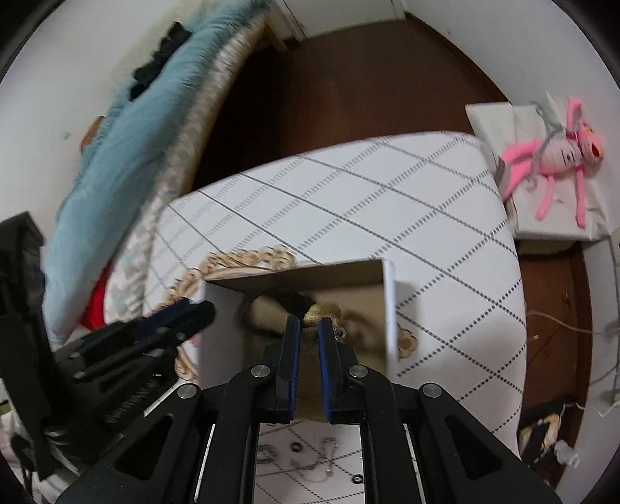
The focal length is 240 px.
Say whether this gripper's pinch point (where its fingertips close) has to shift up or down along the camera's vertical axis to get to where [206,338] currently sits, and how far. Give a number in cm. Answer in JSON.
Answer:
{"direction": "down", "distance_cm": 3.7}

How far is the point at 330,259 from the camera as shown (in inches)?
9.89

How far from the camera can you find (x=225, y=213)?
0.33m

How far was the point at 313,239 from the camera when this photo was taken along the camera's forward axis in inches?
10.45

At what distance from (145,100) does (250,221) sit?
55.1 cm

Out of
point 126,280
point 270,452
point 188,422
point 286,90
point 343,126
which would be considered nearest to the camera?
point 188,422

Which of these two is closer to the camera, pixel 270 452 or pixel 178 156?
pixel 270 452

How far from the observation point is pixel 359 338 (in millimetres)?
214

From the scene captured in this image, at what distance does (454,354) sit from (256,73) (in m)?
1.93

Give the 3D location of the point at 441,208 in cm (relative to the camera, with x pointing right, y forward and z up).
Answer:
(13.9, 21.6, 5.7)

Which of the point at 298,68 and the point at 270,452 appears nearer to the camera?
the point at 270,452

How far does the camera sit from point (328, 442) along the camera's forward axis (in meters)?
0.20

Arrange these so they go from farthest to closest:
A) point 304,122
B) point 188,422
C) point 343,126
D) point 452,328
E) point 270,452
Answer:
point 304,122, point 343,126, point 270,452, point 452,328, point 188,422

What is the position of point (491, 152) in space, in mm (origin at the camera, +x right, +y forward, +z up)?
(258, 237, 156)

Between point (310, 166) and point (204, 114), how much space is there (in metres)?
0.53

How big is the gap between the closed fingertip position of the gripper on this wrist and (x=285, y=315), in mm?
127

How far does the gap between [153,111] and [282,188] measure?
46.7 cm

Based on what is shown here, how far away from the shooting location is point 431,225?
217 mm

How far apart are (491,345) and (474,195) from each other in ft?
0.50

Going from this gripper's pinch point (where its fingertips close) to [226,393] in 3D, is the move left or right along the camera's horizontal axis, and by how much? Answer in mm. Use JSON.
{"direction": "left", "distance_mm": 27}

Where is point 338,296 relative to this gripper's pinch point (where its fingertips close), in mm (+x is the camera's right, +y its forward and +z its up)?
(29, 102, 4)

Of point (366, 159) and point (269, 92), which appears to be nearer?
point (366, 159)

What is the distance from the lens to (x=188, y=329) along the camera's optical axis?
0.414 ft

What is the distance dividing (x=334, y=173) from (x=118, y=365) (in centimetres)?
28.4

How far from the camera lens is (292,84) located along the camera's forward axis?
3.578ft

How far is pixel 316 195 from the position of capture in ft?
0.92

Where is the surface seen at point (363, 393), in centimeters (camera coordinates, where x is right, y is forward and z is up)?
(1.8, 6.9, -4.3)
